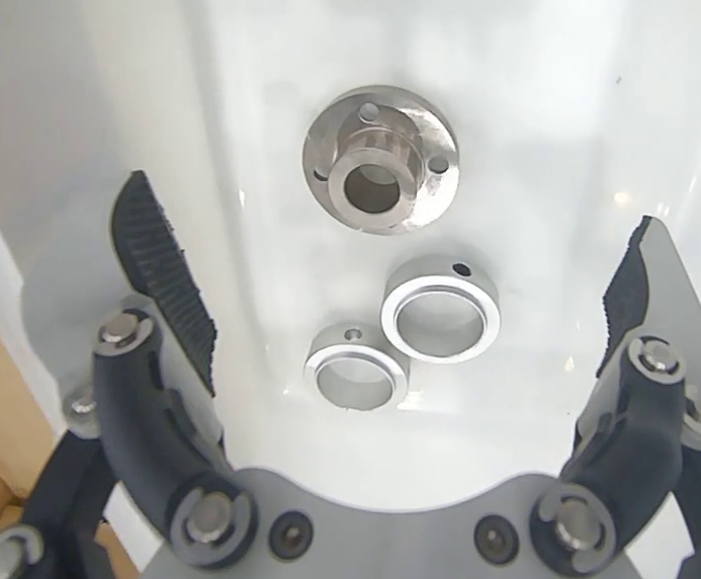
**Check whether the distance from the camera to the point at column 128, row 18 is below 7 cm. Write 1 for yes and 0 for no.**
0

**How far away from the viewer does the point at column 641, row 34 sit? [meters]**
about 0.130 m

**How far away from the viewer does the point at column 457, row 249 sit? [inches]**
about 7.6 in

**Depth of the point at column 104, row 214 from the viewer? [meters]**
about 0.092 m

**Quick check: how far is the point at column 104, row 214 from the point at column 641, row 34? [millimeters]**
about 155 mm

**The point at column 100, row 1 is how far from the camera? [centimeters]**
about 15.6 cm

